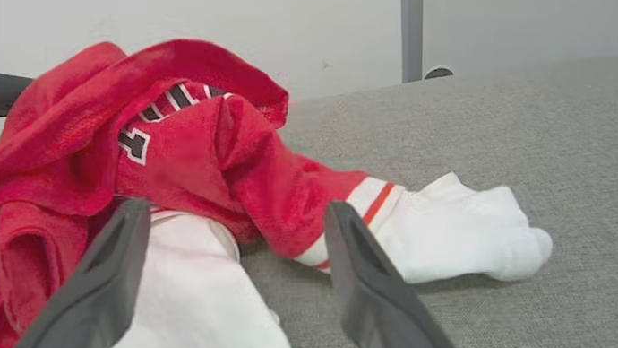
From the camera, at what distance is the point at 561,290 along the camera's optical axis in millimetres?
220

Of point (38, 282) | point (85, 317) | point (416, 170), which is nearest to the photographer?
point (85, 317)

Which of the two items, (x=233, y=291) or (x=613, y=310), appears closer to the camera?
(x=233, y=291)

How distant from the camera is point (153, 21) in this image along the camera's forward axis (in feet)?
1.78

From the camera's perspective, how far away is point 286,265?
0.24 m

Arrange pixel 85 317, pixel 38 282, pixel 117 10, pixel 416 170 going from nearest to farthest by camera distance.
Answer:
pixel 85 317, pixel 38 282, pixel 416 170, pixel 117 10

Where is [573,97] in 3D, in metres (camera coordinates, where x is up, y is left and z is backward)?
(0.058, -0.196, -0.361)

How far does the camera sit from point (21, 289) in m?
0.15

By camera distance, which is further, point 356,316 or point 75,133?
point 75,133

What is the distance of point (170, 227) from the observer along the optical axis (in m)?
0.19

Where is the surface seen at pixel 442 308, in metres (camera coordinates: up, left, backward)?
(-0.059, -0.058, -0.216)

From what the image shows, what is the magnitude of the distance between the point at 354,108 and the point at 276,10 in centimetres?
25.2

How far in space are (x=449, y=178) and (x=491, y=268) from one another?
7.3 cm

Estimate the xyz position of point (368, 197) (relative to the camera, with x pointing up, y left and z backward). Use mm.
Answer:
(-11, -28, -224)

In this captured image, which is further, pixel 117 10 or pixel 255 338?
pixel 117 10

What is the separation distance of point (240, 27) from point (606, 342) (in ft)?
1.62

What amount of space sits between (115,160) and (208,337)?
3.15 inches

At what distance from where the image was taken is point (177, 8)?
0.54m

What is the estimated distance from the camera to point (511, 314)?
0.696 ft

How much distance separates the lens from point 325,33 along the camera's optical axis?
1.936ft

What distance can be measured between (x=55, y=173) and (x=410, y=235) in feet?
0.52

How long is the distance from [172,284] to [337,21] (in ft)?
1.61

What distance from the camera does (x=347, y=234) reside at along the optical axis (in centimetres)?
9.7
